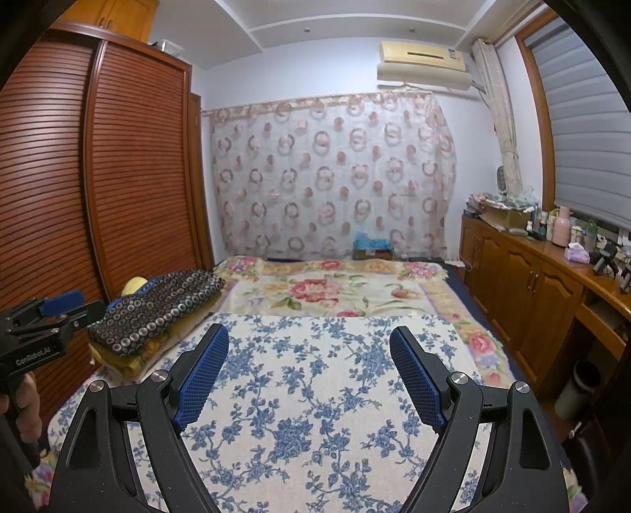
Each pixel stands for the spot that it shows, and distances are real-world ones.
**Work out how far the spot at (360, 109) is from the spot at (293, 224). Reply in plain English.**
Measured point to point, the spot at (360, 109) and the spot at (293, 224) are 1.24 m apart.

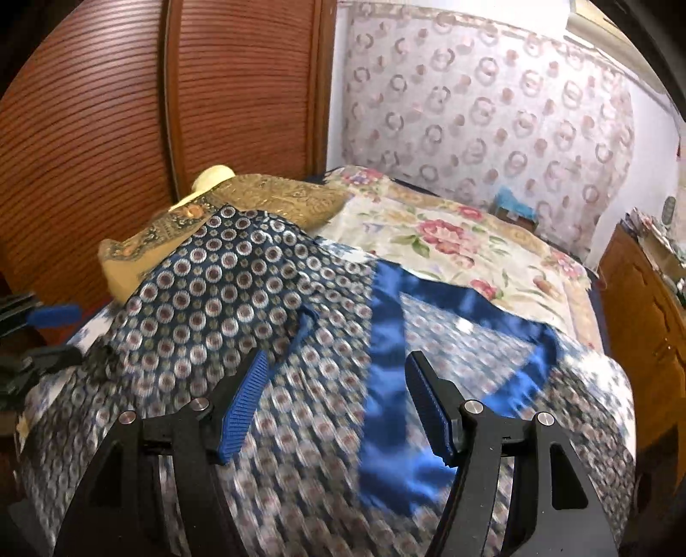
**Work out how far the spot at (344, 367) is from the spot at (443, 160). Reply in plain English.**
Measured point to point, the spot at (344, 367) and the spot at (443, 160) are 1.94 m apart.

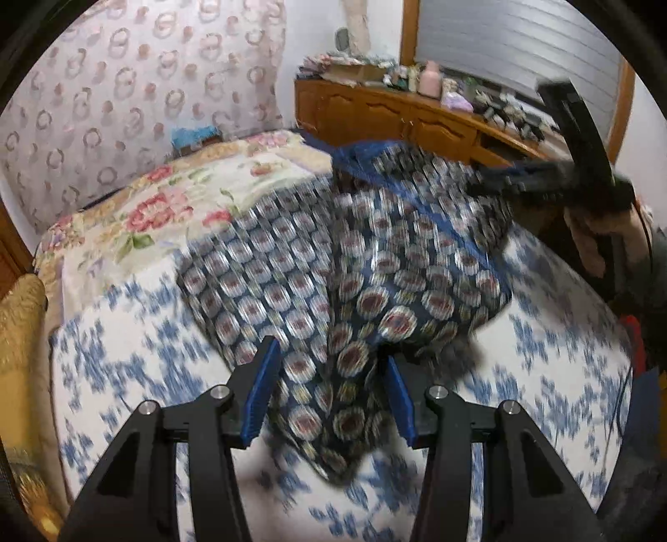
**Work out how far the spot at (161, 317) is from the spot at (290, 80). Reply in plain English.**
Measured point to point, the spot at (161, 317) and the spot at (290, 80) are 2.19 m apart.

